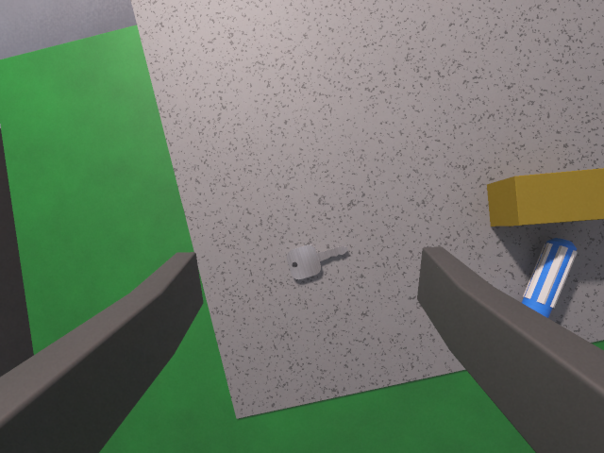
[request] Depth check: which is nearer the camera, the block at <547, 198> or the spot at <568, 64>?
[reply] the block at <547, 198>
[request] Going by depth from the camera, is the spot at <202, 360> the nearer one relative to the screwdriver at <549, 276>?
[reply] no
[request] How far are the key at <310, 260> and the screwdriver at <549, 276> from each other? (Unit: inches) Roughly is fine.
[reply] 6 inches
